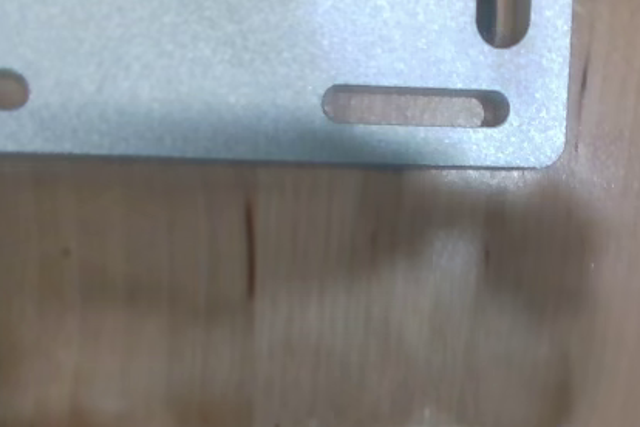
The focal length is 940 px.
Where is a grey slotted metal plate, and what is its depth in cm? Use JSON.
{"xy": [141, 67], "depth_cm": 14.7}
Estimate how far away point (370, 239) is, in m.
0.162
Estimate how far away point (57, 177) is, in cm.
15.2
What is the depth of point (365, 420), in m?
0.167
